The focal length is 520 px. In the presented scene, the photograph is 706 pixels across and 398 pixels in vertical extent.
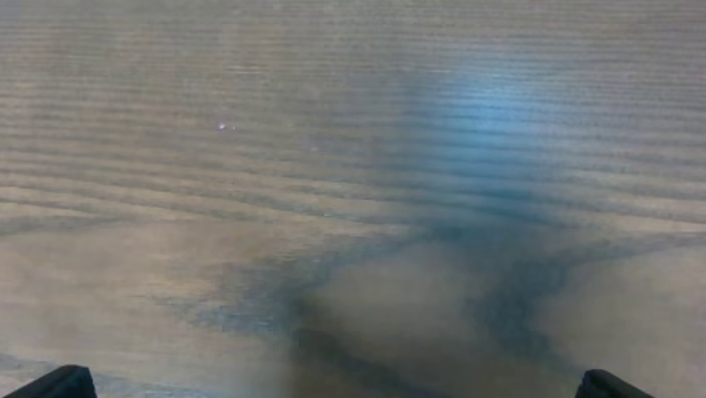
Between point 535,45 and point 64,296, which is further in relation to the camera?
point 535,45

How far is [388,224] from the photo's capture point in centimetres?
21.3

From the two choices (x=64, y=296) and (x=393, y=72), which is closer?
(x=64, y=296)

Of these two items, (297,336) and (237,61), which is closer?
(297,336)

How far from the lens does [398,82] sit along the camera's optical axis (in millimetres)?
242

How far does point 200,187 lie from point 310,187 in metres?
0.049

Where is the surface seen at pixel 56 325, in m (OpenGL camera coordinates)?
(-0.121, -0.051, -0.203)

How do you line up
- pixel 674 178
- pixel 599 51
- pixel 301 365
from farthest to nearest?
1. pixel 599 51
2. pixel 674 178
3. pixel 301 365

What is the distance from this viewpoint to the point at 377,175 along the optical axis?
0.731ft

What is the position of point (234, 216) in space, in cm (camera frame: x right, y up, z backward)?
(-5.1, -0.8, -21.9)

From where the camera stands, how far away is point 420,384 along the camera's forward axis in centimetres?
18.7

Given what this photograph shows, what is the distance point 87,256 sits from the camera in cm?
21.5

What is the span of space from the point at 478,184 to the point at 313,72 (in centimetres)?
9.4

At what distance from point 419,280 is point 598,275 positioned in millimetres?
67

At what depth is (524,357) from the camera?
188mm

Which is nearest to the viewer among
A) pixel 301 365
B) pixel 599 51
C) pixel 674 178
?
pixel 301 365

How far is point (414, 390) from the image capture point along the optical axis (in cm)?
18.6

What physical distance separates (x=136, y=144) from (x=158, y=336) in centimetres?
9.1

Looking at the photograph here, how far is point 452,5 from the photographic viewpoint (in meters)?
0.260

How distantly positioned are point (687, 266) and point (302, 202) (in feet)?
0.493

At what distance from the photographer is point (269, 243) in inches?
8.38

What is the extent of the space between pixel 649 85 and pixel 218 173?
0.634 feet

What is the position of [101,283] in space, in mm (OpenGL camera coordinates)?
(-105, -35, -210)
